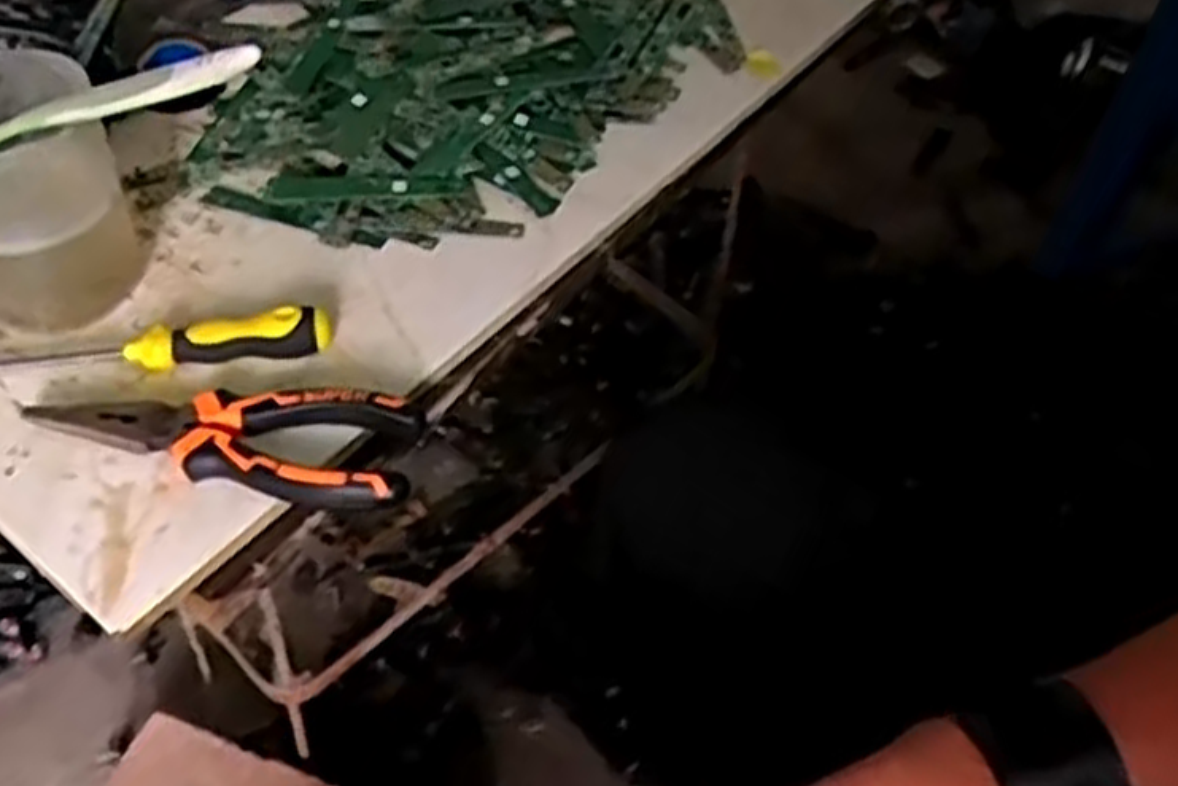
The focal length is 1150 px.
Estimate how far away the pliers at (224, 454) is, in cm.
47.1
